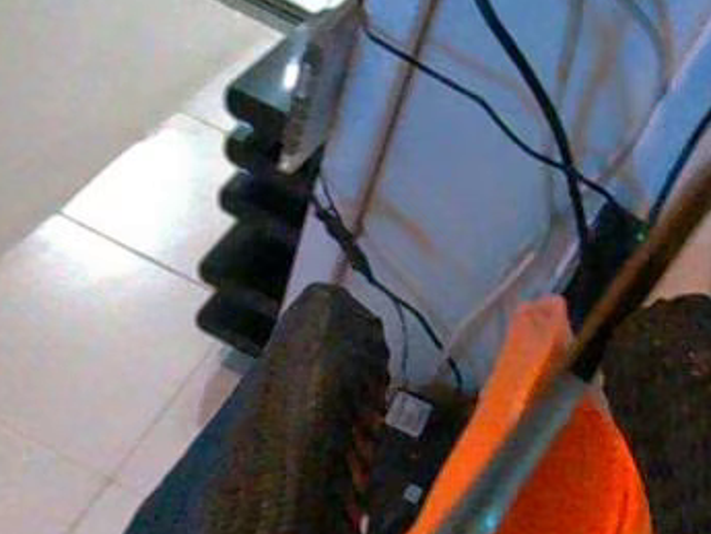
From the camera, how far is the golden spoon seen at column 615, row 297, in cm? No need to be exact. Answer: roughly 11 centimetres
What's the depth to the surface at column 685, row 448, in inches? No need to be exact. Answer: roughly 3 inches
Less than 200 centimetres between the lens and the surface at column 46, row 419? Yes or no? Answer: yes
